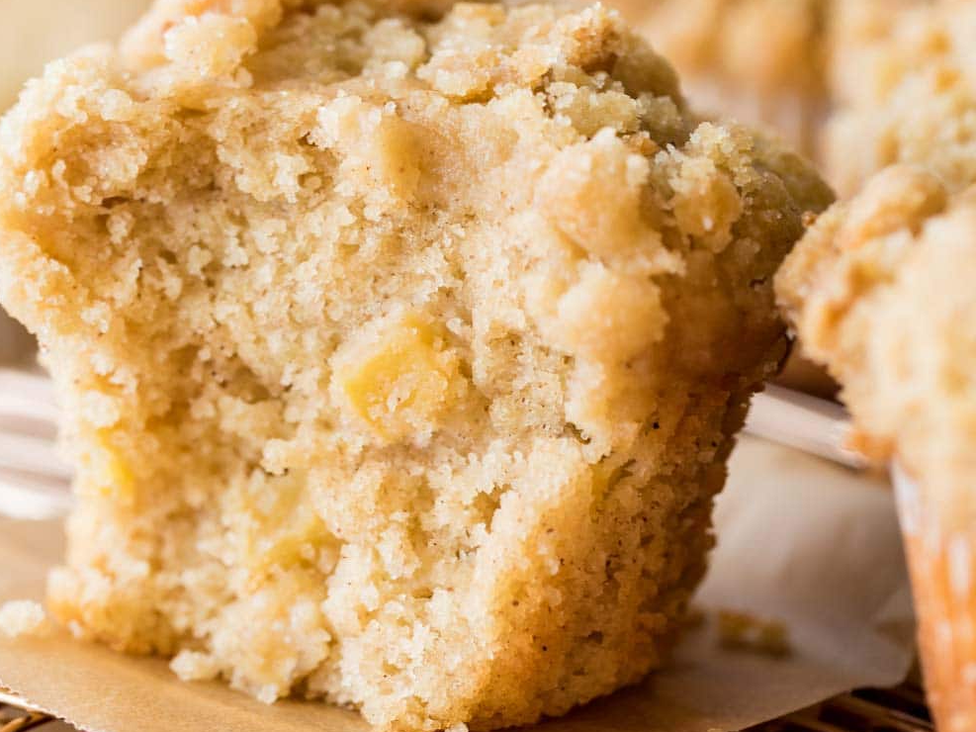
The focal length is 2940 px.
The surface at (507, 411) to the muffin @ (390, 330), how far?
12 millimeters.
please estimate depth for the muffin @ (390, 330)
A: 247 millimeters
B: 401 millimeters
A
What's the range from the camera to the surface at (373, 240)?
A: 248 millimeters
B: 56 millimeters
C: 118 millimeters
D: 521 millimeters
A
Determine whether the surface at (853, 652) is located at a distance greater than 100 millimeters from the camera.
A: Yes
B: No
A
Please tell me the depth of the surface at (507, 411) as seen from the camera.
A: 1142 millimeters
B: 246 millimeters
C: 684 millimeters
D: 410 millimeters
B
need distance the surface at (853, 652) to the surface at (373, 240)
A: 62 millimeters
B: 98 millimeters
C: 156 millimeters
D: 39 millimeters
A
Please report the distance between the lens and the surface at (316, 533).
A: 255 millimeters
B: 1068 millimeters
C: 411 millimeters
D: 662 millimeters
A
